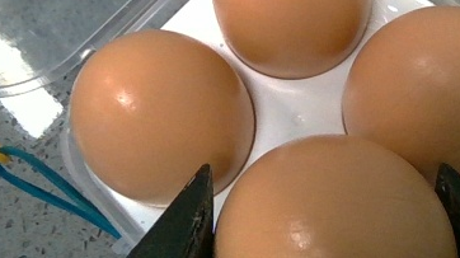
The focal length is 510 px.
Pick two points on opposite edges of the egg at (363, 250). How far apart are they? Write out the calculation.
True span ≈ 3.7 cm
Edge pixels: (215, 250), (455, 250)
Span in the image = 455 - 215 = 240 px
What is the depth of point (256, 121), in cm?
13.1
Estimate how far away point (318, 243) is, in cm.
7.0
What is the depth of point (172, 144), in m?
0.108
